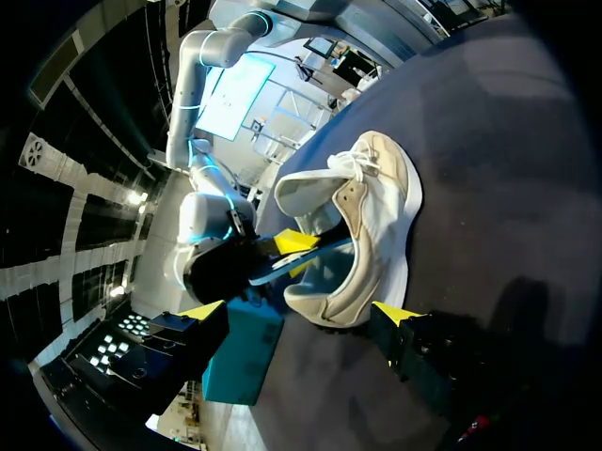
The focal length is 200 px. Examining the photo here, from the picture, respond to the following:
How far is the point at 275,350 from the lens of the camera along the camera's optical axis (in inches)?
16.00

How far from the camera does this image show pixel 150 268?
5.594 metres

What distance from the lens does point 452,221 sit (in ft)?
0.537

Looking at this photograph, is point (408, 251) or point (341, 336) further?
point (341, 336)

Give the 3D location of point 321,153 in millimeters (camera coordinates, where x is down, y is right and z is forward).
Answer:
(-240, 68, 587)

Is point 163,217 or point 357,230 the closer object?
point 357,230

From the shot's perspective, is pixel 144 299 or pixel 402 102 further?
pixel 144 299

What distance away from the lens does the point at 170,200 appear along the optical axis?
5759mm

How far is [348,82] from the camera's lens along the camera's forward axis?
2.023 metres

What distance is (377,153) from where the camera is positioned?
0.226 metres

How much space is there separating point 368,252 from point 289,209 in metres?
0.101

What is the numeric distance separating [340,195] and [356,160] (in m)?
0.057

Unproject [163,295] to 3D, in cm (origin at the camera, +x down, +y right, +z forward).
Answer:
(239.9, -500.6, 578.6)

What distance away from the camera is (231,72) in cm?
155.6

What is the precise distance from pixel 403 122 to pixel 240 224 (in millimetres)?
316

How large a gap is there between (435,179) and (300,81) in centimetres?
374.7

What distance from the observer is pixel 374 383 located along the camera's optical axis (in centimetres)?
16.6

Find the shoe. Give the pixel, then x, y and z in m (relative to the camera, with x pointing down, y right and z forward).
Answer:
(367, 221), at (-0.009, 0.064, 0.181)
